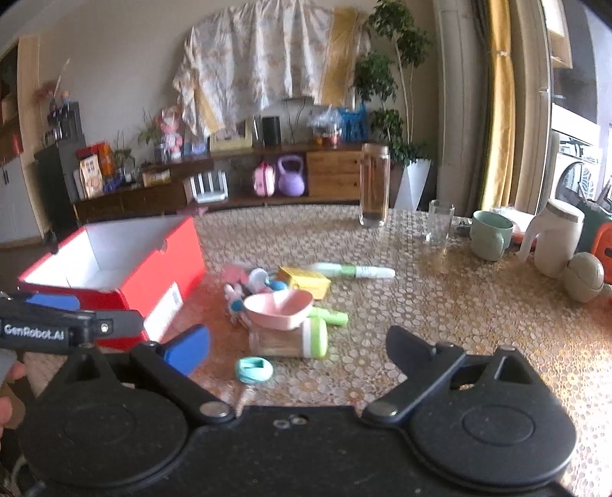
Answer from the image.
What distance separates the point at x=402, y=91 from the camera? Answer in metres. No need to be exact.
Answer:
1.53 m
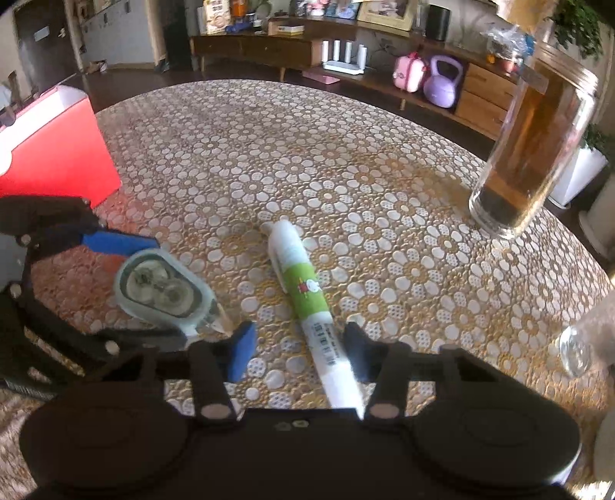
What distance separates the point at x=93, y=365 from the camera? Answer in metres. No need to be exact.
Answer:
0.10 m
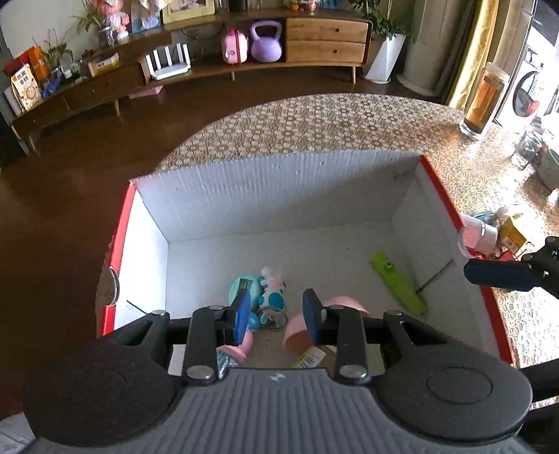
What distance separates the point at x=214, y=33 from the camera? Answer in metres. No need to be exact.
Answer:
1.30 m
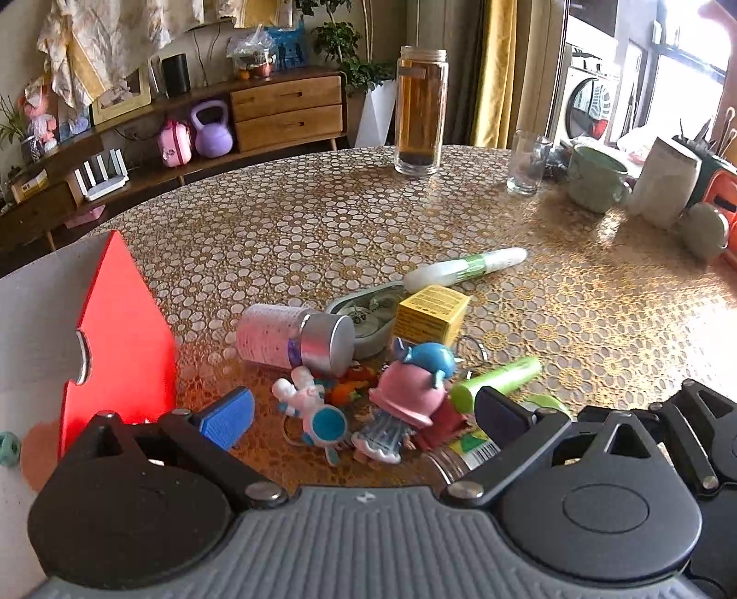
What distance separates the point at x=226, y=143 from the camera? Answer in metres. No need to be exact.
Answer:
1.31 m
